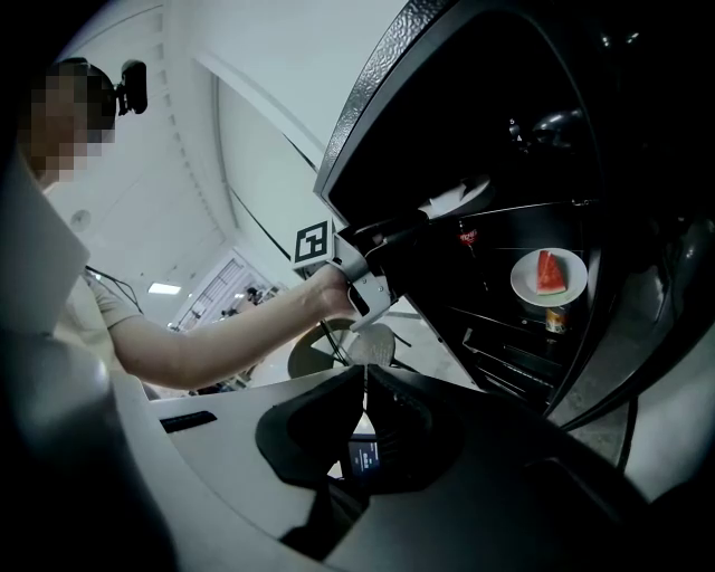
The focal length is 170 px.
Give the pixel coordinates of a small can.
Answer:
[556, 320]

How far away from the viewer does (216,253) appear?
324.5cm

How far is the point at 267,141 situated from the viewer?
823mm

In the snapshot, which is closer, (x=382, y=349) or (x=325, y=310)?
(x=325, y=310)

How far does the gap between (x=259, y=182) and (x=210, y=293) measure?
159.35 inches

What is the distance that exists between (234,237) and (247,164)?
10.547 ft

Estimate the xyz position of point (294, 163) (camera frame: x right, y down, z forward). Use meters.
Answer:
(-0.441, -0.749, 0.866)

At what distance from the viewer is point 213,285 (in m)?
3.59

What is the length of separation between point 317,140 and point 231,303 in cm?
490.6

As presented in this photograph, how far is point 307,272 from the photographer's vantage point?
0.688 feet

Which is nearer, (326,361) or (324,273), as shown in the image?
(324,273)

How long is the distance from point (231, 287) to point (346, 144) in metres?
5.19

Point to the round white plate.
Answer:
(526,282)

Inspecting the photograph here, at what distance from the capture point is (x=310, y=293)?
201mm

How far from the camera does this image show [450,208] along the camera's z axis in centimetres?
20.3

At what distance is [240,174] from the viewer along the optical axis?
135.6 centimetres

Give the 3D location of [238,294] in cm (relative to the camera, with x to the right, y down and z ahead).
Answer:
(-348.4, 27.0, 397.6)

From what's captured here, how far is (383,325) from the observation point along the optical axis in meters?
0.96

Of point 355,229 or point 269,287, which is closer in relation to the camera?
point 355,229
